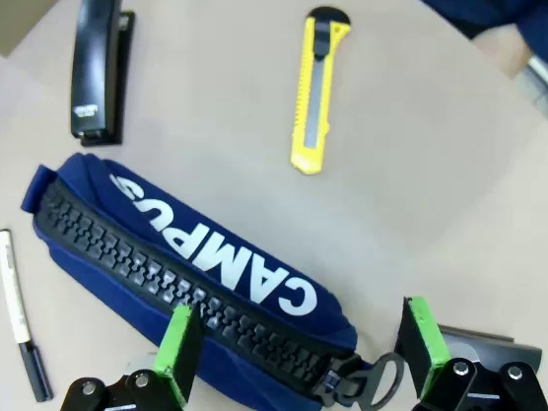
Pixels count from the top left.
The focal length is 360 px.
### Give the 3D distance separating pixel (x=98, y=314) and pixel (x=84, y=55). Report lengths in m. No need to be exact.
Approx. 0.18 m

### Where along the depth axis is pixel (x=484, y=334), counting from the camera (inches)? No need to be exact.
Approx. 10 in

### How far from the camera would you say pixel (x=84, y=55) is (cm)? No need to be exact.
Approx. 21 cm

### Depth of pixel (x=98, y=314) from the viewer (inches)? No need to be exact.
Approx. 9 in

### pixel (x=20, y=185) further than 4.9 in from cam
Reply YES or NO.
YES

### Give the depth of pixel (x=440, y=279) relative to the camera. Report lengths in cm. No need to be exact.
Approx. 26 cm

